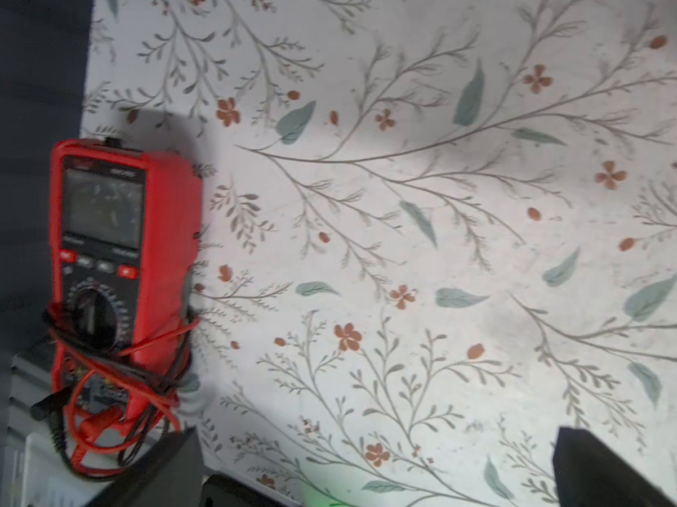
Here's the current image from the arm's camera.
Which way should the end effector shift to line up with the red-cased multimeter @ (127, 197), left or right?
Left
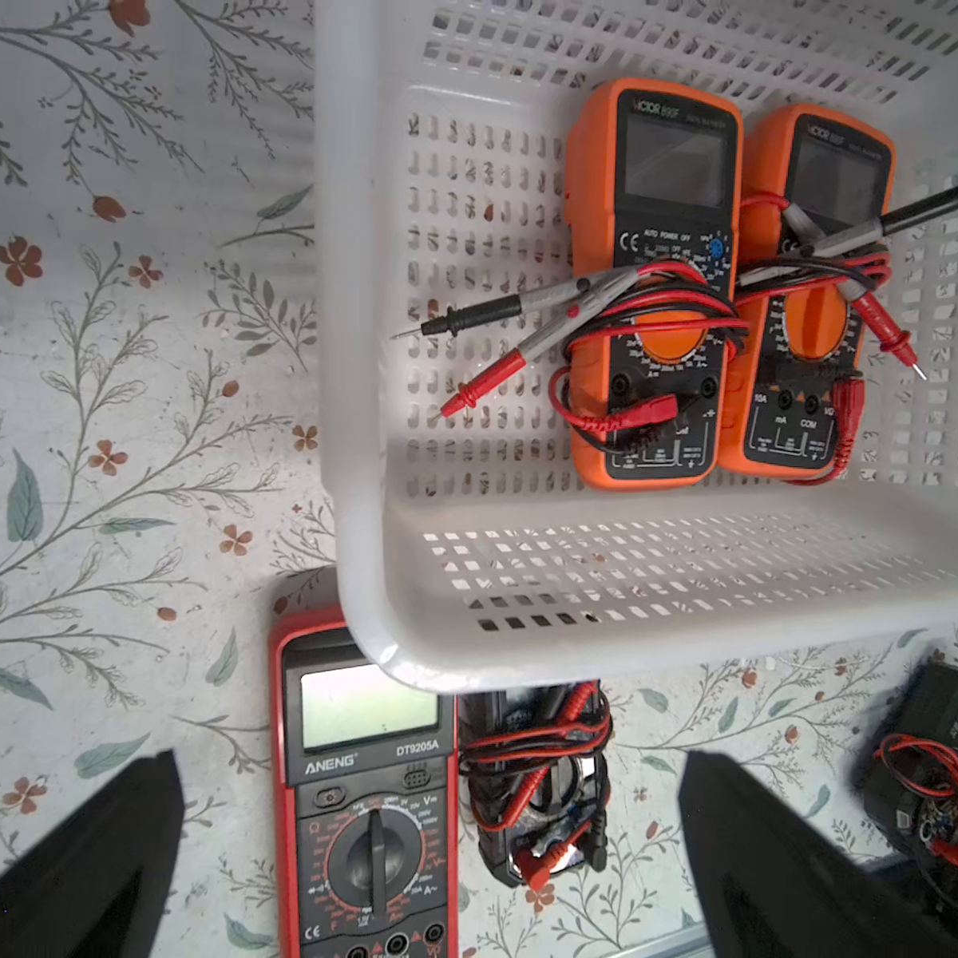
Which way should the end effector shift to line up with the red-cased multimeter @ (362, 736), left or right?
Left
